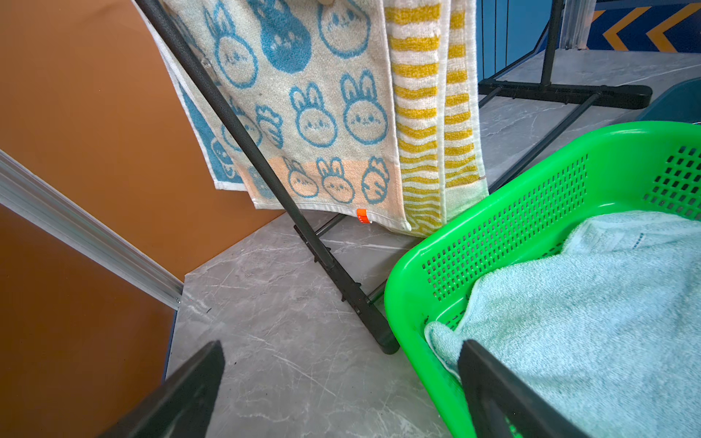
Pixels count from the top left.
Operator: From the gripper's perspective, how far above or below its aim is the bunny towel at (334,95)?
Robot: up 7.7 centimeters
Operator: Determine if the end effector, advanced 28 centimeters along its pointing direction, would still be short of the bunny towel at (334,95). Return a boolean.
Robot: false
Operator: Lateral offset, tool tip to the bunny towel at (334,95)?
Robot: left 0.9 centimeters
